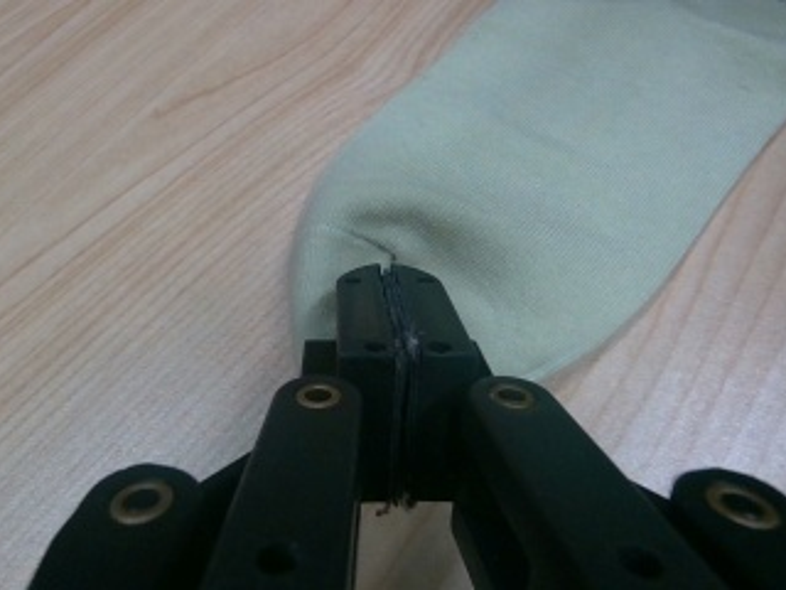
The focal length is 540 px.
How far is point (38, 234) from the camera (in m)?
0.13
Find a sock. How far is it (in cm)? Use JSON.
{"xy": [534, 178], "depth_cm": 12.4}
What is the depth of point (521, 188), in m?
0.12
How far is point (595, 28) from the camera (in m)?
0.14
